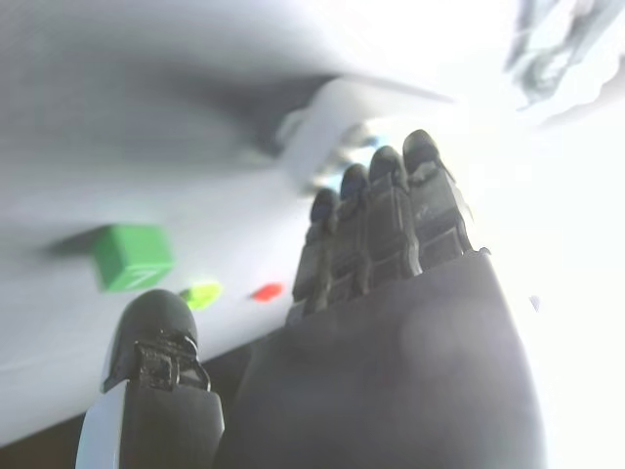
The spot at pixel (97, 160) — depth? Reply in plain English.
The estimated depth of the spot at pixel (97, 160) from the camera is 13.7 centimeters.
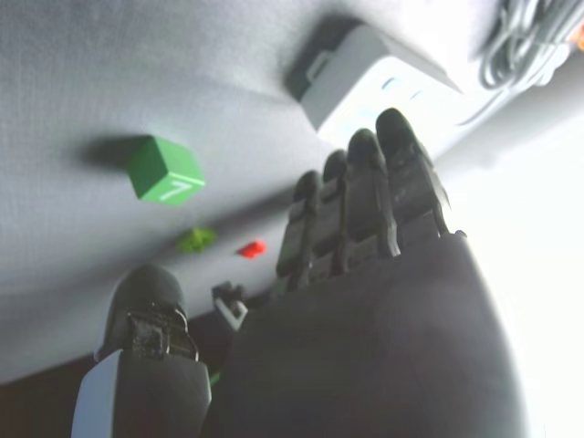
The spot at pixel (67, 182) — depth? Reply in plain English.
The estimated depth of the spot at pixel (67, 182) from the camera is 18.1 centimeters.
